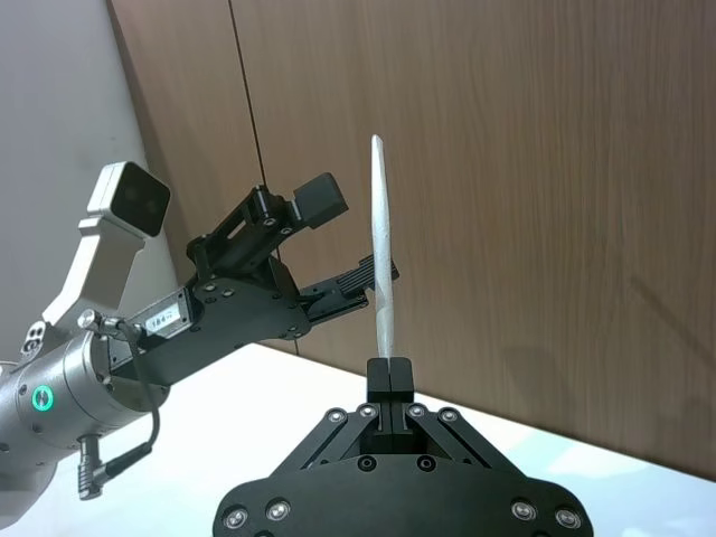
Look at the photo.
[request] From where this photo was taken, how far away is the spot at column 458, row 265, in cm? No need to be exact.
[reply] ~45 cm
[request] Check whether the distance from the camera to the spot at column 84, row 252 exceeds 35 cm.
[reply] no
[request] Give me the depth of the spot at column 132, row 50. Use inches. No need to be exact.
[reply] ~30 in
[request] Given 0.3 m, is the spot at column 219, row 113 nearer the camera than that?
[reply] no
